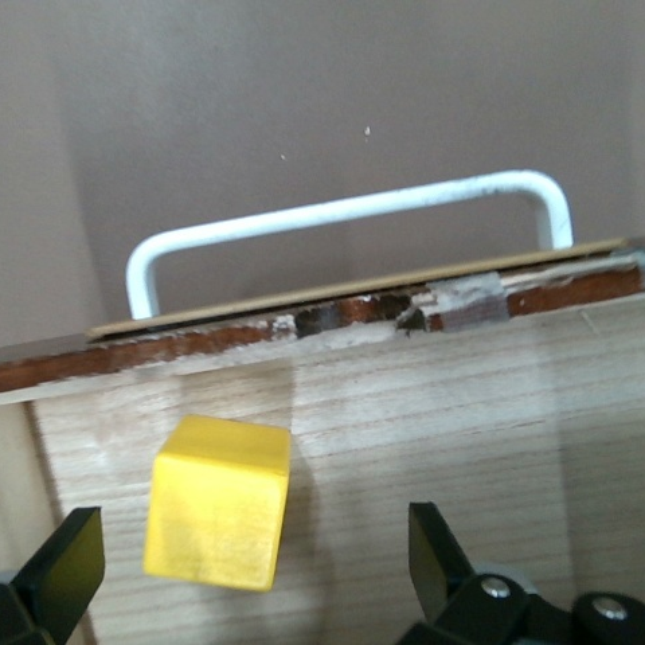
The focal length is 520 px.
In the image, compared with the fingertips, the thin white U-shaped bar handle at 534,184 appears higher.
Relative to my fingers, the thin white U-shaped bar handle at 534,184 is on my right.
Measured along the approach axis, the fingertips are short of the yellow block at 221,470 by 2.1 centimeters.
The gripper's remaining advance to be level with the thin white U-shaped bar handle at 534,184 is 3.2 centimeters.
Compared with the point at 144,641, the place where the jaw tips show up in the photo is higher.
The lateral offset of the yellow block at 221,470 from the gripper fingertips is 1.4 centimeters to the left.
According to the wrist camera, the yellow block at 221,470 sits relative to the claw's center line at 0.6 centimeters up.
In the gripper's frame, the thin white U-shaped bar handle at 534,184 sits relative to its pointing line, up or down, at 10.7 centimeters up.
